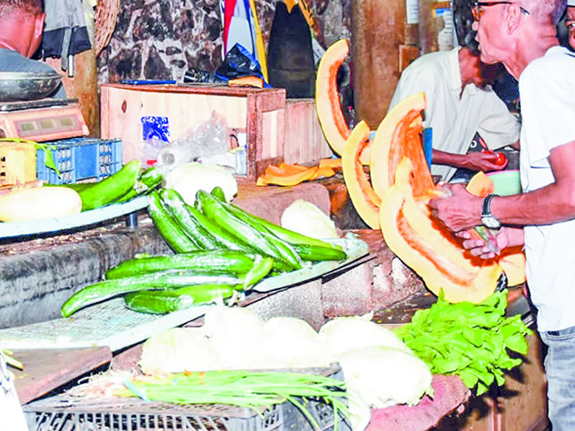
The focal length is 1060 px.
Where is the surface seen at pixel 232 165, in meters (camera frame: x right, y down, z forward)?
(-0.26, -0.24, 4.98)

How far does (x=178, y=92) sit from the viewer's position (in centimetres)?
511

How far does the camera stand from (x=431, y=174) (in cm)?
527

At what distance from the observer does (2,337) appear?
9.54 ft

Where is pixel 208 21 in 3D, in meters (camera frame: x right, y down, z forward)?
(-0.62, -1.52, 8.26)

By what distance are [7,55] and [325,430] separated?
3.10 metres

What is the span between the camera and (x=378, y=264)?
4390 mm

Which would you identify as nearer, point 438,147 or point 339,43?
point 339,43

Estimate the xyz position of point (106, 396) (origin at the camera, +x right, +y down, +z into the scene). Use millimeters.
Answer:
(-434, 433, 2537)

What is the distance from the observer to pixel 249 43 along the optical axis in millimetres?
8320

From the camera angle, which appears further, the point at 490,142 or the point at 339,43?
the point at 490,142

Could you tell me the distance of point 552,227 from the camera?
330 centimetres

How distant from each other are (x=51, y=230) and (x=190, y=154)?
1907mm

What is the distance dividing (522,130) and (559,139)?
194mm

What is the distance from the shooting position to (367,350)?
10.4 feet

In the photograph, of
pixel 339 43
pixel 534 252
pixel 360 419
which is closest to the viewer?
pixel 360 419

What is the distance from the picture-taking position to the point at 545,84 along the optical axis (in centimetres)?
315

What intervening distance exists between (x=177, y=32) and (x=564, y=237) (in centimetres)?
512

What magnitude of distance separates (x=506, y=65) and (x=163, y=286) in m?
1.35

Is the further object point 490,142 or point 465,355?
point 490,142

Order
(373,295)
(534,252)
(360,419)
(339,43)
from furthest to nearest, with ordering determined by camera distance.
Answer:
(339,43) > (373,295) > (534,252) > (360,419)

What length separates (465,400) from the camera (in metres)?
3.33

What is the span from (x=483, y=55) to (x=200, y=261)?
115cm
